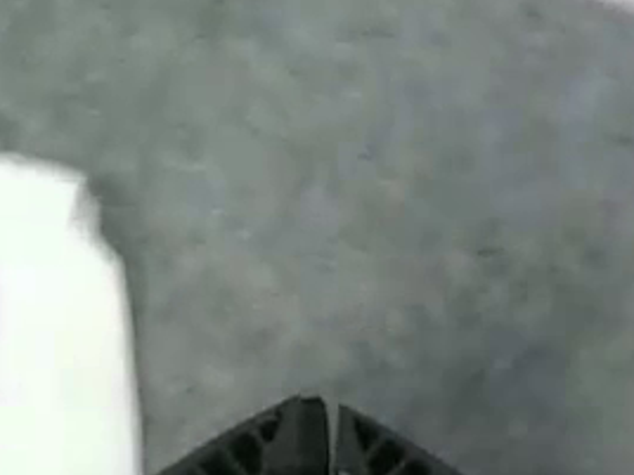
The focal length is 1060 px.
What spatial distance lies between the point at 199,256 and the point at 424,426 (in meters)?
0.062

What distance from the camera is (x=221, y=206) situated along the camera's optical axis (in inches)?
9.51

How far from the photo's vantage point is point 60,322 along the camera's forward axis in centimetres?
22.0

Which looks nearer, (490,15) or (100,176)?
(100,176)

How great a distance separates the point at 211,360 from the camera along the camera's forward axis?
22.6cm

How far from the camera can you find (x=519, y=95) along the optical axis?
0.919 ft

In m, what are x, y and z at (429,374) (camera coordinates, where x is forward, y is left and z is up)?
(0.238, -0.025, -0.031)

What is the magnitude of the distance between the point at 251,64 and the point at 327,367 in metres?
0.077

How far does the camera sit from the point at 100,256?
22.9 centimetres

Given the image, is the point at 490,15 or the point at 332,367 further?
the point at 490,15

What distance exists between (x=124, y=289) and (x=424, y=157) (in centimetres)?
8.2

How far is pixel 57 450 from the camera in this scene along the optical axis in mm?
210

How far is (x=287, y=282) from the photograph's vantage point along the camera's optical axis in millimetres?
238

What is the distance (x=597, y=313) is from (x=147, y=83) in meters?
0.121

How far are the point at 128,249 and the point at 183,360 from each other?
2.7 cm

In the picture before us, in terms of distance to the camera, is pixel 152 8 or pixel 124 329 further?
pixel 152 8

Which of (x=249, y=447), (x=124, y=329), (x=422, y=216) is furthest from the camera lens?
(x=422, y=216)

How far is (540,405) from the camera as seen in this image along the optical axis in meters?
0.243

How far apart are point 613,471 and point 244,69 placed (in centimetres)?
12.9

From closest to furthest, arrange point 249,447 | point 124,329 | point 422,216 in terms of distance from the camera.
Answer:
point 249,447, point 124,329, point 422,216

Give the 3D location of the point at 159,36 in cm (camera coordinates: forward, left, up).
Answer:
(25.6, 3.7, 4.7)

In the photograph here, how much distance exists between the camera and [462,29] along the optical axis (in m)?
0.284

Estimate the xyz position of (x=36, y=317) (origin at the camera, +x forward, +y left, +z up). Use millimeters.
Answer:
(219, 56, -16)
